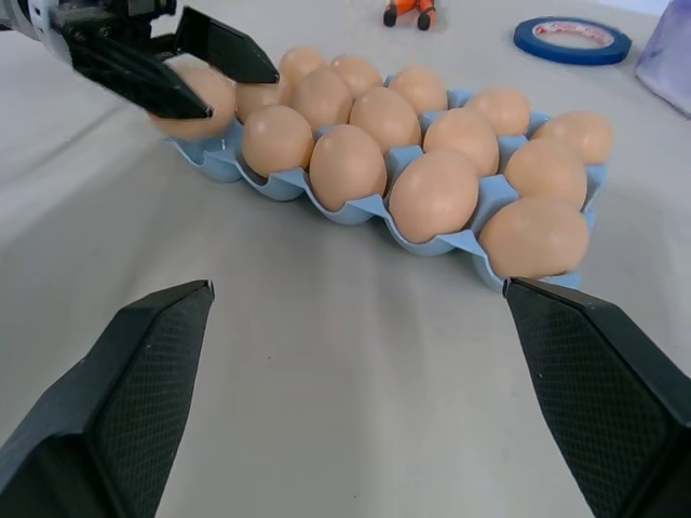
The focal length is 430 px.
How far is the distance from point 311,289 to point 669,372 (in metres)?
0.161

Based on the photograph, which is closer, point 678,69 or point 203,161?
point 203,161

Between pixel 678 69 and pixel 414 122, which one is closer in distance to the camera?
pixel 414 122

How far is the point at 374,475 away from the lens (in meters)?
0.149

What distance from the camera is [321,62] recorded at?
0.971 feet

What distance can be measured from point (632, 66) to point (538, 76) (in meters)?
0.103

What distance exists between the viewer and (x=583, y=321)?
0.072m

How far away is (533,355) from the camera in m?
0.090

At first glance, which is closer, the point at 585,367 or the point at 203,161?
the point at 585,367

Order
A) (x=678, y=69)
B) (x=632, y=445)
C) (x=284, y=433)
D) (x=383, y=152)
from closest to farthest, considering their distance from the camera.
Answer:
(x=632, y=445)
(x=284, y=433)
(x=383, y=152)
(x=678, y=69)

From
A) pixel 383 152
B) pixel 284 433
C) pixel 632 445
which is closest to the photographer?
pixel 632 445

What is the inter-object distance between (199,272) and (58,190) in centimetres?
12.0

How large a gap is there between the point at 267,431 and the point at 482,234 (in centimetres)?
12.8

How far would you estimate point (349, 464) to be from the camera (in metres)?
0.151

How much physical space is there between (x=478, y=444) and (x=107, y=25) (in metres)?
0.258

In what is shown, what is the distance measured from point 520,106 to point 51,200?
0.937 feet

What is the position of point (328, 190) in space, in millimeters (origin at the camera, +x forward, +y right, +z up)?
(214, -5, 34)

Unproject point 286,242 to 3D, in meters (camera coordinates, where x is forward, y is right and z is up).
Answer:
(0.233, -0.029, 0.009)

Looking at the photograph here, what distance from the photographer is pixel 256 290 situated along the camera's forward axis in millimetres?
207

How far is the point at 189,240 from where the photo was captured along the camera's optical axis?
9.09 inches

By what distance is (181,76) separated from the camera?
22.1cm

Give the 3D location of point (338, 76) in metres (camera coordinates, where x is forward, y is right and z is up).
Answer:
(0.265, -0.001, 0.115)

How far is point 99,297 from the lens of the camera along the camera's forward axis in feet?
0.662
